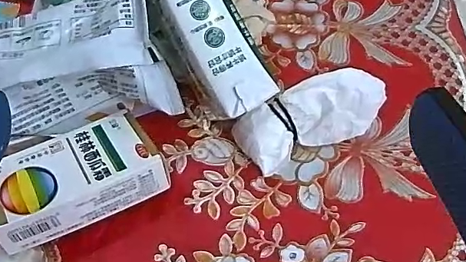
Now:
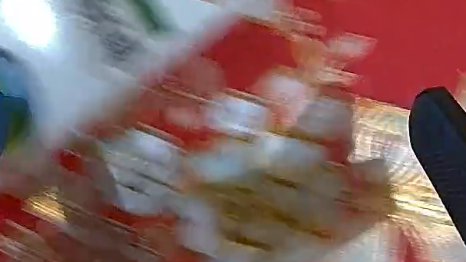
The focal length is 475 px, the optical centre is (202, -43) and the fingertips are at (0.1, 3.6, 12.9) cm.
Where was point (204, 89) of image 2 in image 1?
[272, 239]
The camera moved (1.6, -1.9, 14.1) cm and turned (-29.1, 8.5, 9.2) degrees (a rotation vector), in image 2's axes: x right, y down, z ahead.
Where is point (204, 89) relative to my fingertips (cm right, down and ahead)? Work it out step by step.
Same point in image 1: (272, 239)
Lens distortion: too large to triangulate
Estimated depth ~ 13.8 cm
Right of the camera ~ 0.1 cm
Down from the camera ~ 4.0 cm
Offset = (right, down, depth) - fingertips = (0.1, 4.0, 13.8) - (0.1, 3.6, 12.9) = (0.0, 0.4, 0.9) cm
Between the fingers? maybe
